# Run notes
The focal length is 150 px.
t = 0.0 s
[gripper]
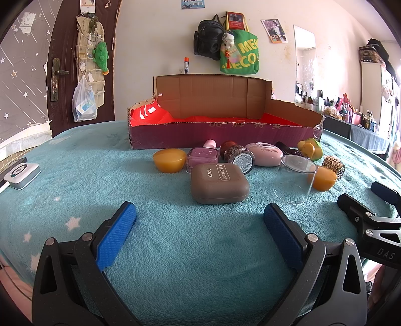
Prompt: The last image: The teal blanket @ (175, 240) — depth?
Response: I'd estimate 87 millimetres.

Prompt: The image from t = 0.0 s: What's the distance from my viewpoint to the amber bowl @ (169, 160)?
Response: Roughly 160 millimetres from the viewpoint.

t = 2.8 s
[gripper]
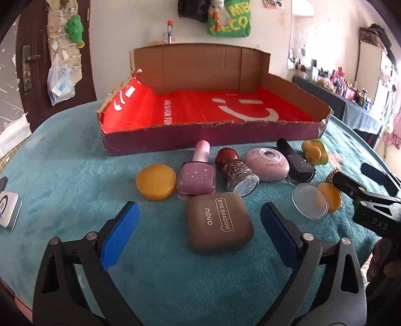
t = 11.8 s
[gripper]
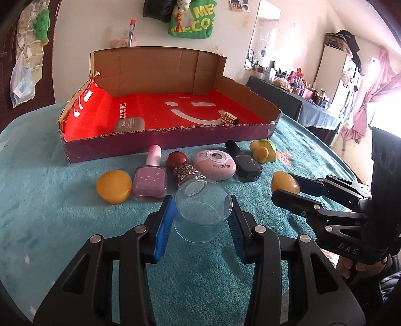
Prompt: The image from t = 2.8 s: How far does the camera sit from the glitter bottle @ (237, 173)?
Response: About 135 millimetres from the camera.

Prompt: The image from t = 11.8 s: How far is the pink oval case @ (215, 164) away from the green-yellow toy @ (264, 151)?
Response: Looks like 91 millimetres.

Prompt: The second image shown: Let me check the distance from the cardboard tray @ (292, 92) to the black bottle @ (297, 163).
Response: ~220 millimetres

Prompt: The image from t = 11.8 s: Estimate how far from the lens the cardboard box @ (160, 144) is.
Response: About 199 millimetres.

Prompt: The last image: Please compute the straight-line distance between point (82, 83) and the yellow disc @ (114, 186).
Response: 1307 millimetres

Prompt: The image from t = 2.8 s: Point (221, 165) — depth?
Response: 156 millimetres.

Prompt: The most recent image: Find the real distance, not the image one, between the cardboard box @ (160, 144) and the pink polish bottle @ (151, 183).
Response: roughly 71 millimetres

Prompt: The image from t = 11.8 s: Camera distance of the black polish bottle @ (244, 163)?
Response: Roughly 193 millimetres from the viewpoint.

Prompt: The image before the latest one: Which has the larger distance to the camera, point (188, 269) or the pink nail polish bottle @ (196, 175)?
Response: I think the pink nail polish bottle @ (196, 175).

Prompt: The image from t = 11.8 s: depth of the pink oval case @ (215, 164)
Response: It's 174 millimetres away.

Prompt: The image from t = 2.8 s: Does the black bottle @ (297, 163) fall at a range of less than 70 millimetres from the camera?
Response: nope

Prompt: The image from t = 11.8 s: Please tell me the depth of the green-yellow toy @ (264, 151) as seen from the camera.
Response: I'd estimate 215 millimetres.

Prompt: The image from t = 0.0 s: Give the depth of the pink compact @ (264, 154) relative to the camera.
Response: Maybe 171 millimetres.

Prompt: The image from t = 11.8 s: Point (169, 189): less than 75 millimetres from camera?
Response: nope

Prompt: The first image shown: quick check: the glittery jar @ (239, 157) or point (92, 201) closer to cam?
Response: Point (92, 201), it seems.

